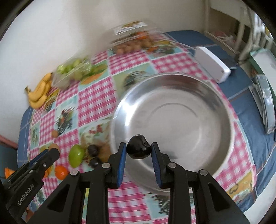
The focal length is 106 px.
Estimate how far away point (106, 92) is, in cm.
26.7
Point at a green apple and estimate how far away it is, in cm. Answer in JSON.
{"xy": [76, 155], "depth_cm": 18.7}
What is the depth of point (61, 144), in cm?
24.2
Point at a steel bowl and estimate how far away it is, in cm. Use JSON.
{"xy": [172, 110], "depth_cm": 20.8}
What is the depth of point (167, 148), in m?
0.183
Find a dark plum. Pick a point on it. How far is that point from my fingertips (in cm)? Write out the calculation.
Where the fingertips would meet: pixel (138, 147), depth ≈ 12.9 cm
Dark plum: pixel (139, 149), depth ≈ 11.1 cm
Forward = object depth - fingertip depth = 11.1 - 12.9 = -1.8 cm
Right of the fingertips ≈ 0.1 cm
Down from the fingertips ≈ -0.3 cm
Total distance = √(forward² + right² + down²) = √((-1.8)² + 0.1² + (-0.3)²) = 1.8 cm
